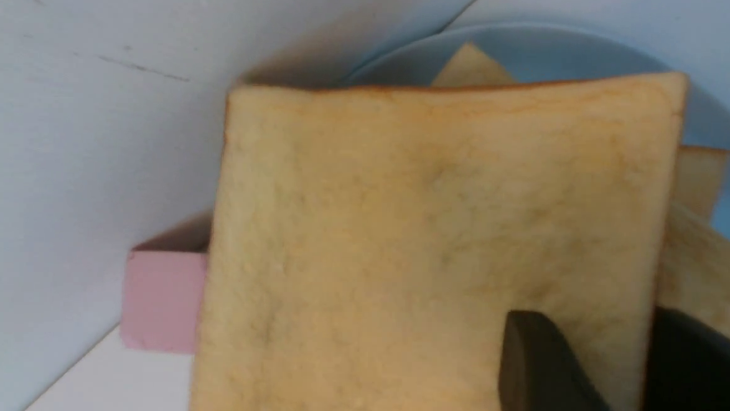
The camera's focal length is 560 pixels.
What distance separates the surface at (646, 139) from the camera, in m? Tell me briefly. -> That's 0.128 meters.
From the camera's point of view, is the surface at (282, 73) or the surface at (143, 51) farther away? Tell me briefly. -> The more distant is the surface at (282, 73).
If you measured from the camera, would the surface at (719, 396) or the surface at (475, 259) be closer? Tell me briefly. -> The surface at (719, 396) is nearer.
